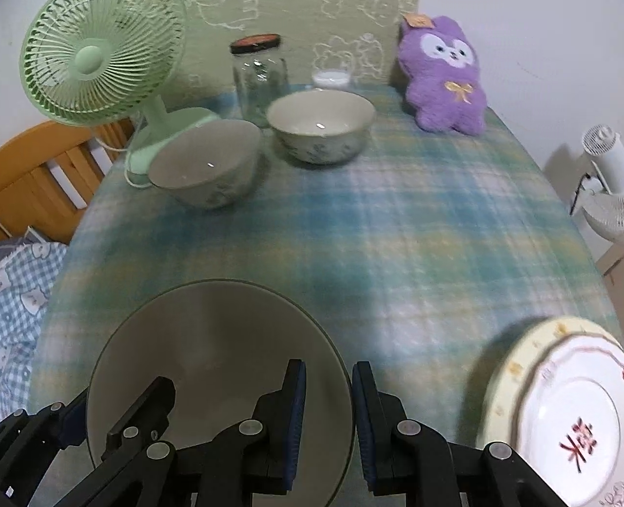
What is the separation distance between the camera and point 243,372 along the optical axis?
150 mm

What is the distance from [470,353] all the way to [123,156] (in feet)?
1.917

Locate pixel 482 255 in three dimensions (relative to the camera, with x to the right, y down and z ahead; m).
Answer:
(0.175, -0.002, 0.274)

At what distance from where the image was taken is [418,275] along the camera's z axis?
0.265 m

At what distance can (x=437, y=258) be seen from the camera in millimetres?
275

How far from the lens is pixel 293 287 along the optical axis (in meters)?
0.265

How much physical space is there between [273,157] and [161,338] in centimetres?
29.8

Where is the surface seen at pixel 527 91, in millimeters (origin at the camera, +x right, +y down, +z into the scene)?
(452, -374, 457)

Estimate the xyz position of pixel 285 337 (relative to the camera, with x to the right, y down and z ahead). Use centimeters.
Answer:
(-1.2, 3.7, 13.2)

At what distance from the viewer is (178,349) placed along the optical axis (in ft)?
0.471

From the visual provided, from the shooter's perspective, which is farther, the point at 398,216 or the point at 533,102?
the point at 533,102

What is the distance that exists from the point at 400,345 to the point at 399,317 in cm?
2.5

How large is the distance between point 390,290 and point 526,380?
13.9 cm

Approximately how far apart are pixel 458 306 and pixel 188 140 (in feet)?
1.114

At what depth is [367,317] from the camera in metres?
0.244

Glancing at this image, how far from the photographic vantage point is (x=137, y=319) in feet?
0.429

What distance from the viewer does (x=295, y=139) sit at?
11.75 inches

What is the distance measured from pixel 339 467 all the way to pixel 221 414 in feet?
0.281

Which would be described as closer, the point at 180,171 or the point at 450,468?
the point at 450,468

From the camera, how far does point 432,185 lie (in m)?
0.338

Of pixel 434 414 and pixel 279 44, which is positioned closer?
pixel 434 414

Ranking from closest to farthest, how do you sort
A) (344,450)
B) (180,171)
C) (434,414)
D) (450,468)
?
(450,468) → (344,450) → (434,414) → (180,171)

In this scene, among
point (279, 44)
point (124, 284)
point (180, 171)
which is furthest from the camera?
point (279, 44)
